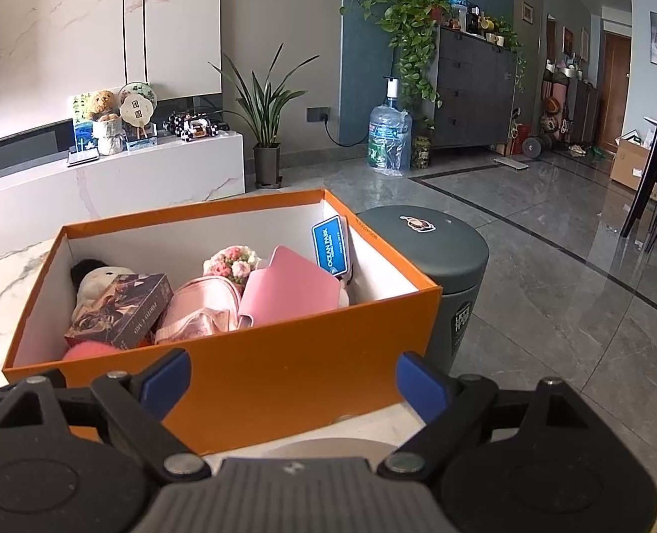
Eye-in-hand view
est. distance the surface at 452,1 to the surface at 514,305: 233 centimetres.
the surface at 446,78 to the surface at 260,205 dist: 229 centimetres.
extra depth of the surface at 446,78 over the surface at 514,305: 105 centimetres.
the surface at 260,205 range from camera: 39 centimetres.
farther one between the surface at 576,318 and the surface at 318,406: The surface at 576,318.
